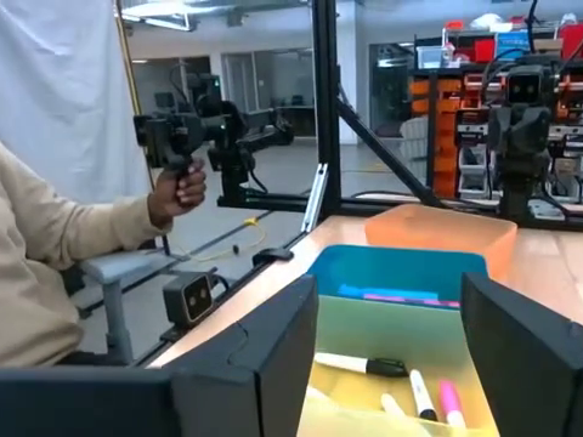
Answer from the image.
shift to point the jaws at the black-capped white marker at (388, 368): 0.02 metres to the right, 0.18 metres down
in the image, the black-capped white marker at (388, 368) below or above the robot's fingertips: below
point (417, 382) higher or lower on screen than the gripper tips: lower
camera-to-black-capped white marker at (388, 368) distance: 0.33 metres
